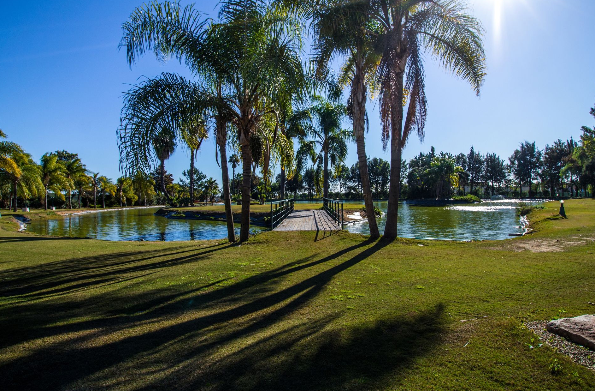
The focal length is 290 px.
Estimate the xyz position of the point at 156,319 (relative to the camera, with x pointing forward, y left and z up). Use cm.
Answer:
(342, 165, -145)

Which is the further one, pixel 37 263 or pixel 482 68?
pixel 482 68

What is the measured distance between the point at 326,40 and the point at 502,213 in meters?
25.9

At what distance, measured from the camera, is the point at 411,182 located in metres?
73.8

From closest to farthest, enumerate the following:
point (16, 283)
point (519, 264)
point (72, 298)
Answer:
1. point (72, 298)
2. point (16, 283)
3. point (519, 264)

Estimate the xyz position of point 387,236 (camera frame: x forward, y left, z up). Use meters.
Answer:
(9.46, -2.90, -1.33)

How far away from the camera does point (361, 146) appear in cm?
974

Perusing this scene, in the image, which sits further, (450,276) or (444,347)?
(450,276)

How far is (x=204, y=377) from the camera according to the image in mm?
2268

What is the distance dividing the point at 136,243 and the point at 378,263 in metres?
9.47

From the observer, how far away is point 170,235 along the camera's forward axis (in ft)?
56.8

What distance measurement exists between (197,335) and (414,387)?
6.79 ft

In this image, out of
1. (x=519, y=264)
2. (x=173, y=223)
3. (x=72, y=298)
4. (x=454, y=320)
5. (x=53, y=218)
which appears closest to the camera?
(x=454, y=320)

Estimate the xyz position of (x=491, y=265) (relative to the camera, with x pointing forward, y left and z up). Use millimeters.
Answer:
(5994, -3965, -1423)

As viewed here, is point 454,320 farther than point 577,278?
No

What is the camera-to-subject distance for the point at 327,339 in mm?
2948

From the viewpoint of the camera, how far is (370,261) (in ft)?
21.9

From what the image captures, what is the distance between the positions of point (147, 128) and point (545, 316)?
25.3ft

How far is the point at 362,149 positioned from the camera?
32.0ft

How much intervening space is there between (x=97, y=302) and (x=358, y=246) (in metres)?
6.56

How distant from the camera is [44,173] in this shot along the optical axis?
3790 cm

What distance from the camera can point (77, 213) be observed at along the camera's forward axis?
1603 inches

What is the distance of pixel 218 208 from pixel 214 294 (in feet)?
93.5
